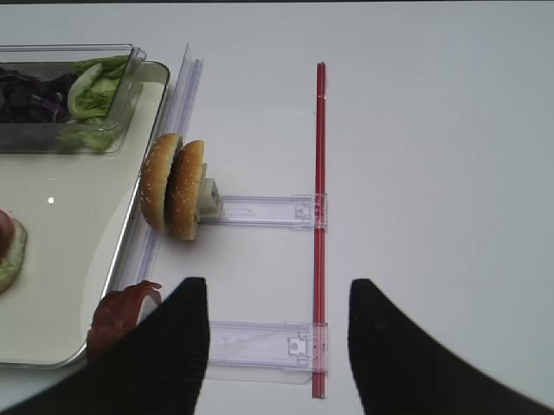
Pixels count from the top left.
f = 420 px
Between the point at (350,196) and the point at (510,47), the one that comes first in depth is the point at (350,196).
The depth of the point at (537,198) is 42 cm.
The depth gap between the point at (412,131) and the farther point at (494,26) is 10 cm.
